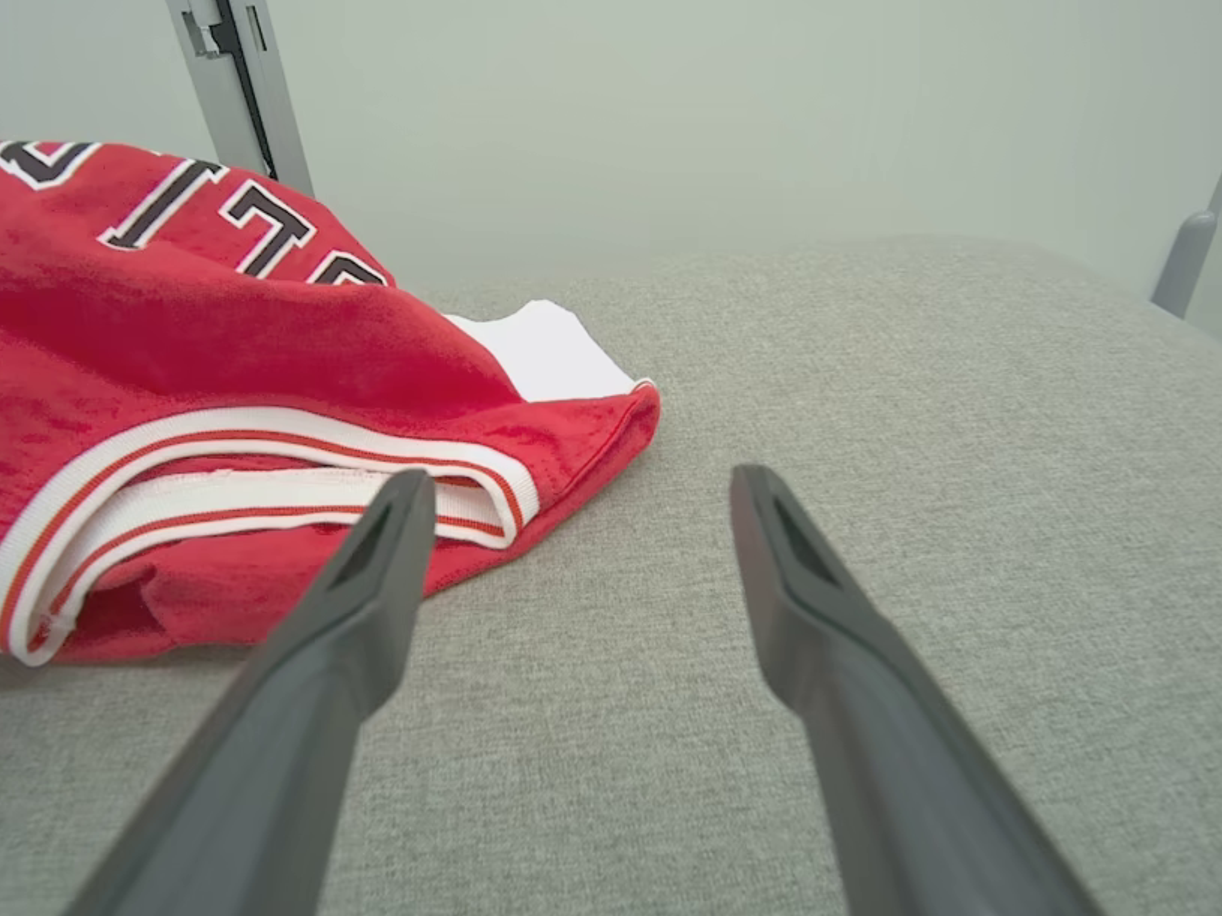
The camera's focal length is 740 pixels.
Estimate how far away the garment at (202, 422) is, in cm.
23.1
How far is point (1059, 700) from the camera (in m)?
0.198
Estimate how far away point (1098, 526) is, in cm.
24.6
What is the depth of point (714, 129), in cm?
71.0
